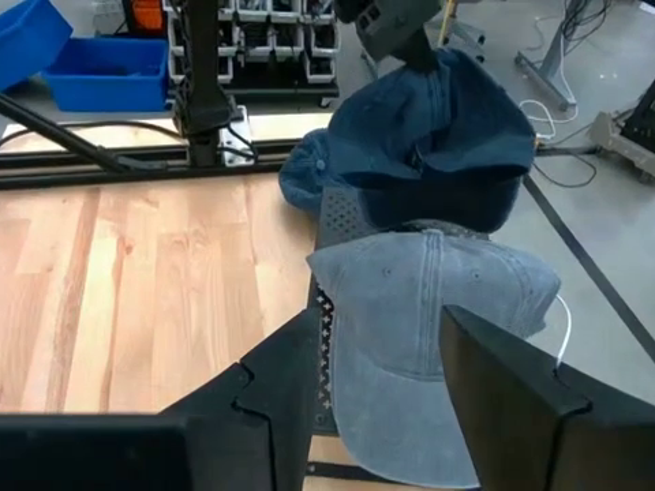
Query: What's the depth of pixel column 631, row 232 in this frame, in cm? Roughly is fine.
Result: ~206 cm.
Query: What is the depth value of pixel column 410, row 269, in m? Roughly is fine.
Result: ~0.34 m.
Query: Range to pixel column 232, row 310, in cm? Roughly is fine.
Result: ~62 cm.
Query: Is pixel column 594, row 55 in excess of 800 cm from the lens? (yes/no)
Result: No.
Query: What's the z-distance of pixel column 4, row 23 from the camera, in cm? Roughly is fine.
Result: ~225 cm.
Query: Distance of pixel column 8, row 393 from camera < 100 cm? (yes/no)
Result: Yes.
